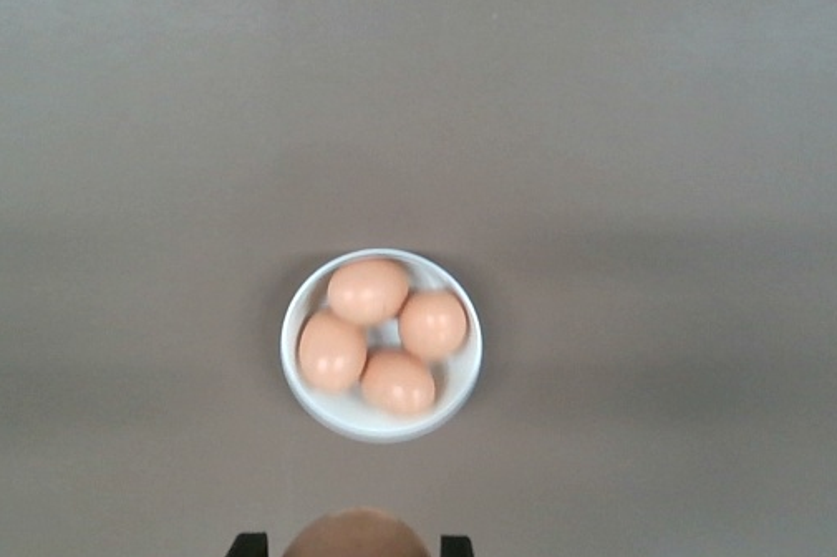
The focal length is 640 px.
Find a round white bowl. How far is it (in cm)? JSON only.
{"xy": [345, 413], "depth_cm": 40.4}
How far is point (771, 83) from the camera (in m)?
0.37
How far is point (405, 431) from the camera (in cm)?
40.4
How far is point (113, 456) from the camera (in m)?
0.47
